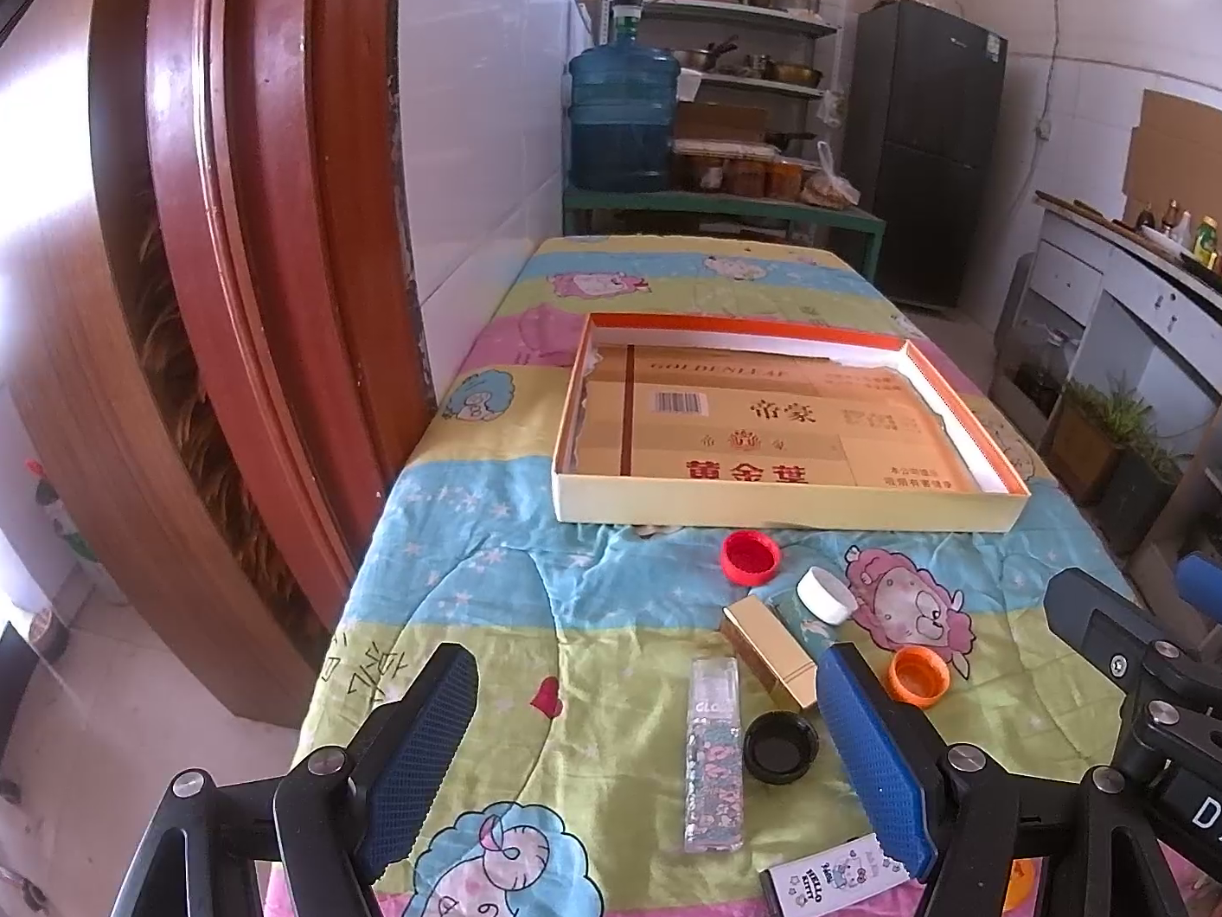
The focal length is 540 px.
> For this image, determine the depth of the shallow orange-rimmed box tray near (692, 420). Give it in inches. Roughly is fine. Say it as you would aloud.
fourteen inches
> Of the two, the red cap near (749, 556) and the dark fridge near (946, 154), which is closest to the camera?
the red cap
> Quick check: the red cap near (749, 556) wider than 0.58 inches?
yep
